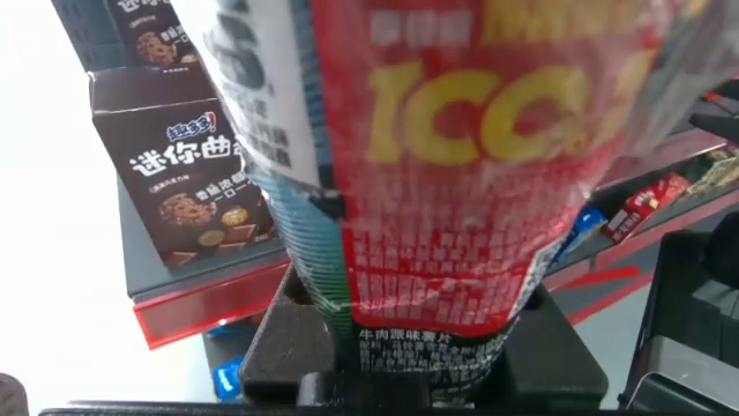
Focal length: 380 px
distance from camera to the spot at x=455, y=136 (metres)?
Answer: 0.042 m
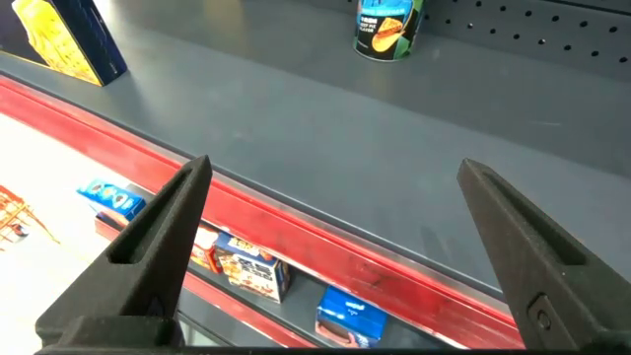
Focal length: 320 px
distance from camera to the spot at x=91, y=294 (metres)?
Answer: 0.068 m
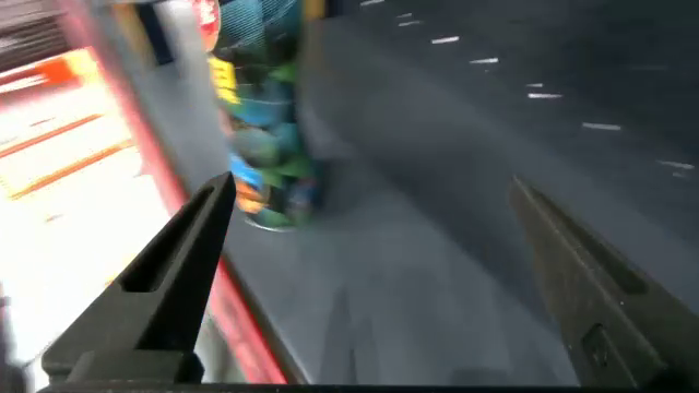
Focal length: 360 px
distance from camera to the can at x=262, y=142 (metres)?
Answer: 0.217 m
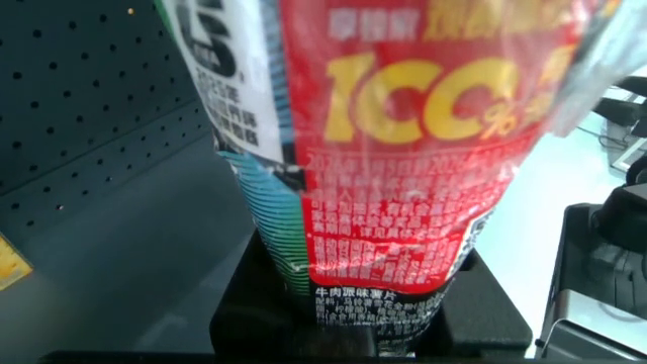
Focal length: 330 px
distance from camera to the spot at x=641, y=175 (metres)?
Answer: 0.372 m
